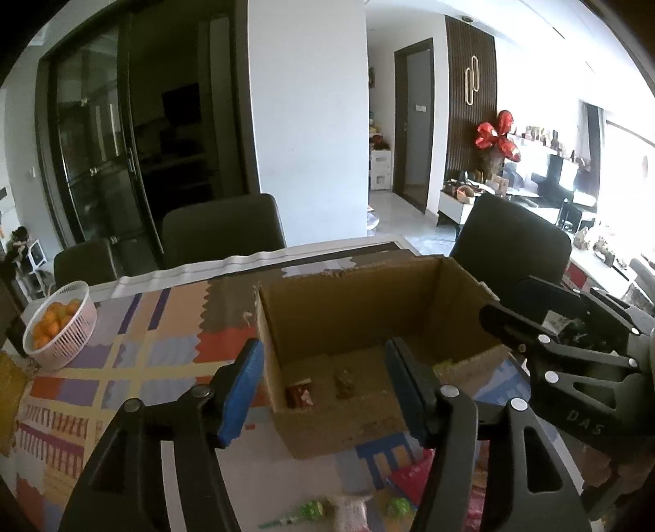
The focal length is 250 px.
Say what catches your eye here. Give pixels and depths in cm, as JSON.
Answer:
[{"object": "red packet", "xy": [299, 396], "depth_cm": 27.9}, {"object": "cardboard box", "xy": [368, 311], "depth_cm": 31.0}, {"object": "table", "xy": [135, 327], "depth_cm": 40.3}]

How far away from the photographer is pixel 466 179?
6.652ft

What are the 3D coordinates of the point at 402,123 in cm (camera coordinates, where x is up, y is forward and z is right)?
(209.8, 283.5, 106.0)

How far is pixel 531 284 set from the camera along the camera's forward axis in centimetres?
14.5

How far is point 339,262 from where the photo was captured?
56.6 centimetres

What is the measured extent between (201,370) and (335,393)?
8.17 inches

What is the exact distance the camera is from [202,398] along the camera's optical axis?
73 mm

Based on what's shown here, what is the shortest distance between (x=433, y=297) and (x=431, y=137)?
2.58 m

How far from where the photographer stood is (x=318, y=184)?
1.29 m

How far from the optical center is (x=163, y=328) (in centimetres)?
40.5

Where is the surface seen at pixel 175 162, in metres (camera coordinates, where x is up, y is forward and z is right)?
(0.699, 1.206, -0.895)

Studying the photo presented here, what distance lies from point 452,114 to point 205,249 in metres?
2.40

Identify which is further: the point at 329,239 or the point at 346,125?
the point at 329,239

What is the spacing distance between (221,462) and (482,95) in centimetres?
301.0

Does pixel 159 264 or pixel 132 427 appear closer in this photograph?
pixel 132 427

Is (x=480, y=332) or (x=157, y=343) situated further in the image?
(x=157, y=343)

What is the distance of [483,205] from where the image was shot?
66.3cm

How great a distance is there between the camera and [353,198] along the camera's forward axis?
1.38 metres
